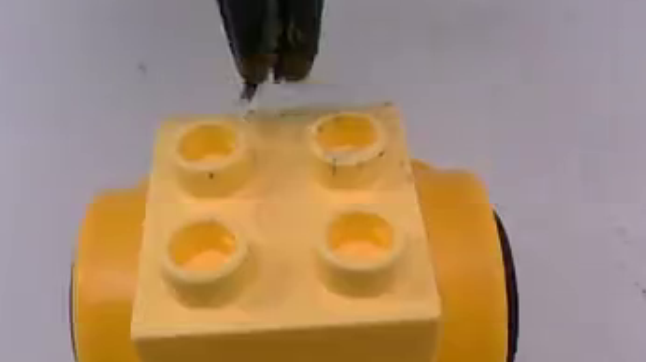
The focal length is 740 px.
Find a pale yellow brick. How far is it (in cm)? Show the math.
Pixel: (280, 230)
Edges: (139, 273), (432, 258)
Size in the image = sqrt((432 - 139)**2 + (273 - 258)**2) = 293 px
Real size ~ 3.3 cm
Distance from the camera = focal length * real size / size in the image = 740 * 3.3 / 293 = 8.3 cm
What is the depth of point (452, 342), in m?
0.096
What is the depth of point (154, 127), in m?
0.155
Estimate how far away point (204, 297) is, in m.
0.078
